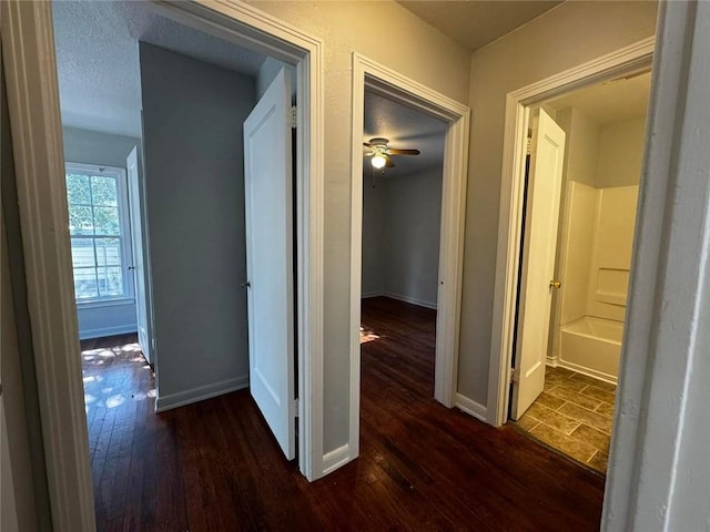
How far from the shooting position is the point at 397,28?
1.59 meters

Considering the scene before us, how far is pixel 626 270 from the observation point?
2.98 meters

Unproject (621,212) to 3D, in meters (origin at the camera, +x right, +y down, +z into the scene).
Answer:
(2.68, -0.54, 2.99)

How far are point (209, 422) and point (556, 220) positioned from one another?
282 centimetres

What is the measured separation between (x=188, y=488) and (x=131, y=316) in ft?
10.5

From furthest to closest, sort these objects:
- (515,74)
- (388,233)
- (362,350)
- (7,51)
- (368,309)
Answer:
(388,233) > (368,309) > (362,350) > (515,74) > (7,51)

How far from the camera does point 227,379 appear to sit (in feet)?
7.71

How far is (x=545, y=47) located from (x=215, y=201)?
7.44 feet

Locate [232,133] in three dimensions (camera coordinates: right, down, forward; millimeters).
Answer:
(-914, -988, 2221)

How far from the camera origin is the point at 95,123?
10.6 feet

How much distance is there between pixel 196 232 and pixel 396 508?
207 centimetres

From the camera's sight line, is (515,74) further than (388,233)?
No

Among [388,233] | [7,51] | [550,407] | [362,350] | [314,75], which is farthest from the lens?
[388,233]

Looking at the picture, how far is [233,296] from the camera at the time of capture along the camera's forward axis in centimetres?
236

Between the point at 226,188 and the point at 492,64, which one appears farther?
the point at 226,188

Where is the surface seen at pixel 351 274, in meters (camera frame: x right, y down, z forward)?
(-0.02, 0.04, 1.55)

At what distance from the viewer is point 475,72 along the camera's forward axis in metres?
1.95

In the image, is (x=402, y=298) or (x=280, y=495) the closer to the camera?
(x=280, y=495)

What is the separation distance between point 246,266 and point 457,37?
208cm

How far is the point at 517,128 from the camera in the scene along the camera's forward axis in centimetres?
176

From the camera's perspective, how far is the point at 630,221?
2906 mm

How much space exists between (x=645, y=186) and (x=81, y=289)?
193 inches

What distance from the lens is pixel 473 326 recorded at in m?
2.06
